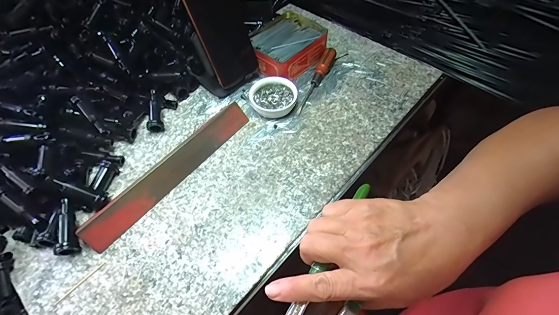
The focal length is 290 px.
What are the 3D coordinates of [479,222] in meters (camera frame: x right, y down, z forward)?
(0.153, 0.050, 0.223)

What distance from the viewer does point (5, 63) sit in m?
0.411

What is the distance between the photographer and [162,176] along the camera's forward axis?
387mm

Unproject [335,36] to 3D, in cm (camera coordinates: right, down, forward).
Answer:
(11.2, -24.0, 57.9)

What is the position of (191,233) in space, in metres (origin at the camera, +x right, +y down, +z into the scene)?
(-0.108, 0.092, 0.356)

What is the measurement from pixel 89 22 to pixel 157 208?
33.4 cm

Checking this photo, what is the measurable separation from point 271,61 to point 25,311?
0.443 meters

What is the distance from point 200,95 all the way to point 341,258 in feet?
1.233

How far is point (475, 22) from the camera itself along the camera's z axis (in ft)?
1.704

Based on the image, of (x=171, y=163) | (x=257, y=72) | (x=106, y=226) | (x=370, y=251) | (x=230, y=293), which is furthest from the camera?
(x=257, y=72)

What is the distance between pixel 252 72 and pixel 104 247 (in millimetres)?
336

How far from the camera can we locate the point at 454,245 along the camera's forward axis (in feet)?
0.700

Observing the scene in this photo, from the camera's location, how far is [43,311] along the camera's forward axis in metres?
0.311

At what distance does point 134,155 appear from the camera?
0.426 m

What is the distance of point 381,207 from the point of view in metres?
0.236

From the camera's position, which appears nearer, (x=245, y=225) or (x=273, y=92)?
(x=245, y=225)

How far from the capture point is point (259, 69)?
20.03 inches

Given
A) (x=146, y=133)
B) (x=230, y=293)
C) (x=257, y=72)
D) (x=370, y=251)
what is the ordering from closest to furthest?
(x=370, y=251), (x=230, y=293), (x=146, y=133), (x=257, y=72)

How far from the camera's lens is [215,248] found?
343 mm

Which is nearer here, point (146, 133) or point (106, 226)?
point (106, 226)

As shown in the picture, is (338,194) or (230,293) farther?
(338,194)

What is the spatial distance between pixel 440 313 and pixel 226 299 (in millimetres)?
214

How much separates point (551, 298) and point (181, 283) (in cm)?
32.7
